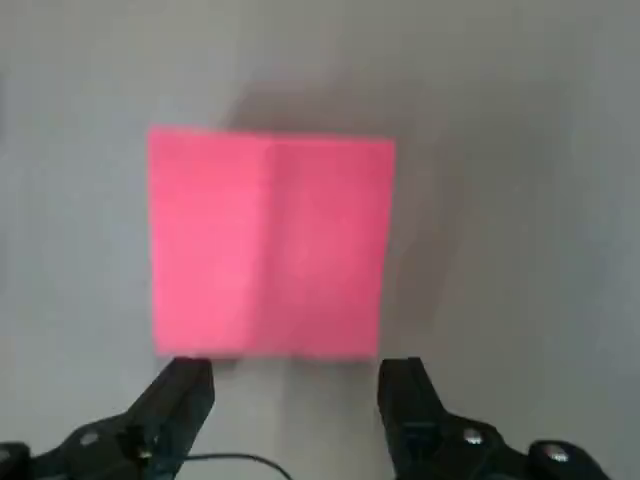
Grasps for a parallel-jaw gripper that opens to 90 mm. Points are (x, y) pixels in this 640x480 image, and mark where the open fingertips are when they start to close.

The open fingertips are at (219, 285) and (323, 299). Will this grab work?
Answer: No

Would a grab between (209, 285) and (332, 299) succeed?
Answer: No

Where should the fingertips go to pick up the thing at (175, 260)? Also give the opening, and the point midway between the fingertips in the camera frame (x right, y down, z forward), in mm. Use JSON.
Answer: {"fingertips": [[145, 227], [398, 236]], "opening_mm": 86, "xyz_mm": [-16, -4, 132]}

